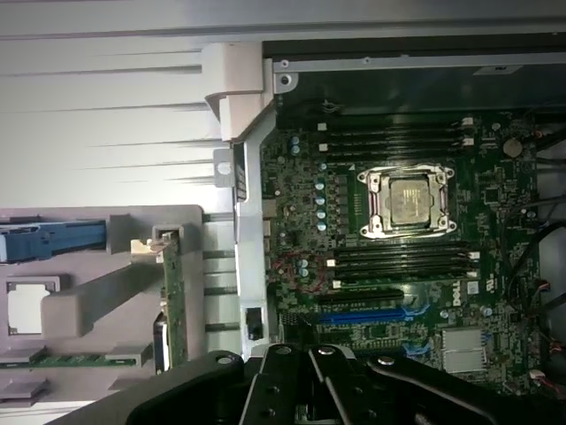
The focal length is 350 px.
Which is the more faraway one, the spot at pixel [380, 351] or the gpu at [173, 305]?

the spot at pixel [380, 351]

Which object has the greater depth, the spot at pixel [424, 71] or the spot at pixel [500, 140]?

the spot at pixel [500, 140]

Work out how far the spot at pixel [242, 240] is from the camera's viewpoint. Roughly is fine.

21 centimeters

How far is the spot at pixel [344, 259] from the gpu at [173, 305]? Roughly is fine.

17 centimeters

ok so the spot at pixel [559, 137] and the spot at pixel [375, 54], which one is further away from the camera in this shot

the spot at pixel [559, 137]

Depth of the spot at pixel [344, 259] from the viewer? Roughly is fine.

36 centimeters

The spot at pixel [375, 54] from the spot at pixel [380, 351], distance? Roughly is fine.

29 centimeters

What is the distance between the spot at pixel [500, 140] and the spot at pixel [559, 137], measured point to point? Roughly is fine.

8 centimeters

